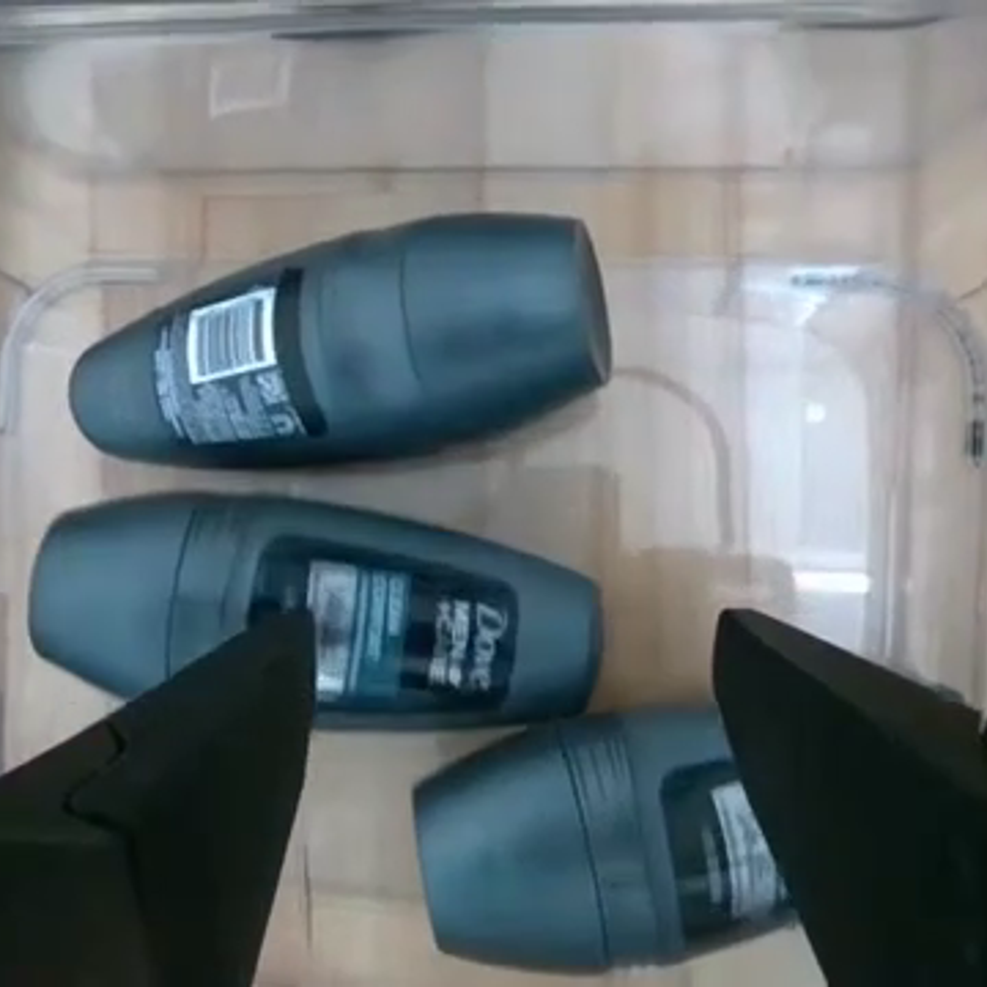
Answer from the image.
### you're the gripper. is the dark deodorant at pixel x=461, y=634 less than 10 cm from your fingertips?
yes

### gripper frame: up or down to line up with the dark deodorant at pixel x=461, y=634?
down

